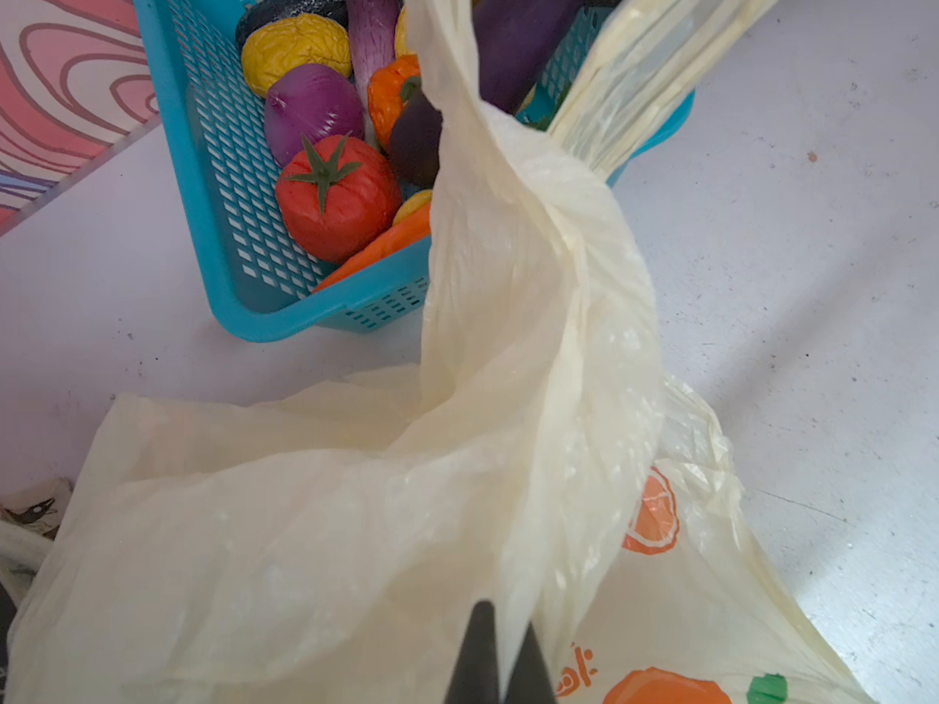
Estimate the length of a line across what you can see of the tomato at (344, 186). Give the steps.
Real span ~ 7.4 cm
Edge pixels: (300, 245), (373, 148)
Span in the image = sqrt((373 - 300)**2 + (245 - 148)**2) = 121 px
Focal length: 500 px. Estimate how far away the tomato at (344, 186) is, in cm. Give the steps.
Distance from the camera = focal length * real span / span in the image = 500 * 7.4 / 121 = 30.6 cm
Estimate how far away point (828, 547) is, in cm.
26.8
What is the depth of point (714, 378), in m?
0.303
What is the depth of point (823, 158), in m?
0.336
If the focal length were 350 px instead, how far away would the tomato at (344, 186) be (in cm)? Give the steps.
Distance from the camera = focal length * real span / span in the image = 350 * 7.4 / 121 = 21.4 cm
